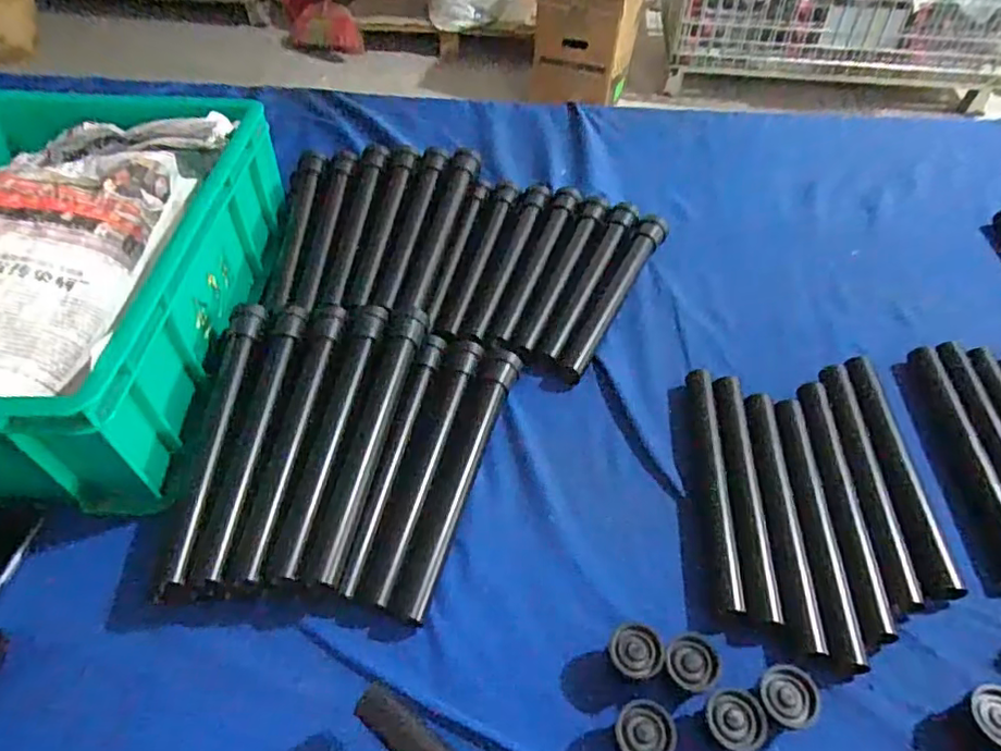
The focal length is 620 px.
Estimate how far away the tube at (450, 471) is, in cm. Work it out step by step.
Edges: (504, 349), (400, 618)
Real size ≈ 23.7 cm
Size in the image = √((504 − 400)² + (618 − 349)²) = 288 px
Depth = focal length × real size / size in the image = 620 × 23.7 / 288 = 51.0 cm
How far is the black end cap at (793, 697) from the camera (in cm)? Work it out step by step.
Edges: (788, 664), (788, 729)
Real size ≈ 4.2 cm
Size in the image = 729 − 664 = 65 px
Depth = focal length × real size / size in the image = 620 × 4.2 / 65 = 40.1 cm
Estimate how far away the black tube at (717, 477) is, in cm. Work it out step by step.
Edges: (696, 370), (733, 612)
Real size ≈ 20.0 cm
Size in the image = √((733 − 696)² + (612 − 370)²) = 245 px
Depth = focal length × real size / size in the image = 620 × 20.0 / 245 = 50.6 cm
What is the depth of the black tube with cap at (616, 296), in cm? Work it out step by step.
Edges: (658, 217), (566, 379)
Real size ≈ 19.6 cm
Size in the image = √((658 − 566)² + (379 − 217)²) = 186 px
Depth = focal length × real size / size in the image = 620 × 19.6 / 186 = 65.3 cm
